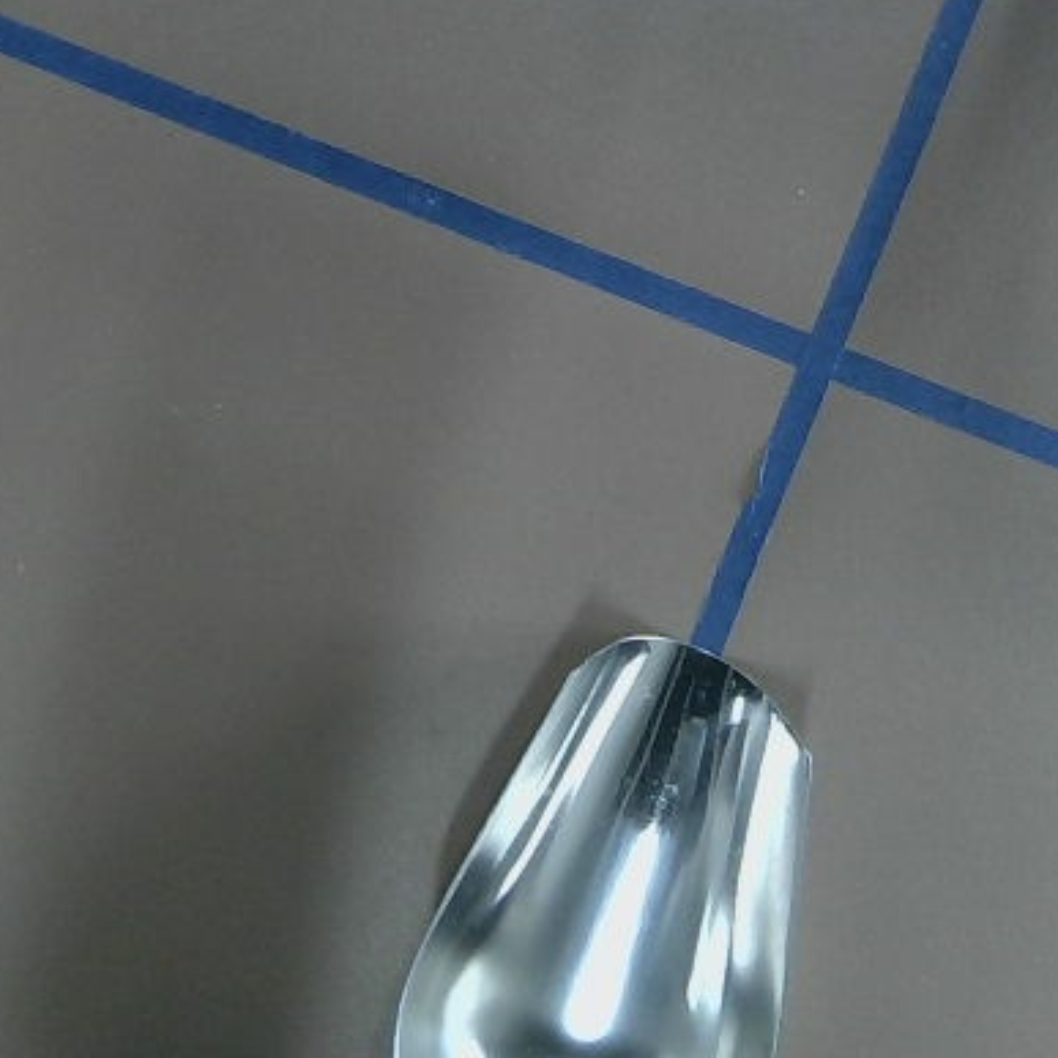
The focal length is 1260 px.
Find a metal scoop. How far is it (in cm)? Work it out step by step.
Location: (613, 922)
Edge pixels: (476, 841), (797, 880)
Span in the image = √((797 - 476)² + (880 - 841)²) = 323 px
Real span ≈ 8.9 cm
Distance from the camera = focal length · real span / span in the image = 1260 · 8.9 / 323 = 34.7 cm
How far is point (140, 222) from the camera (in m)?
0.352
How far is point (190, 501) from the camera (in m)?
0.352
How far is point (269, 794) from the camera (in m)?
0.353
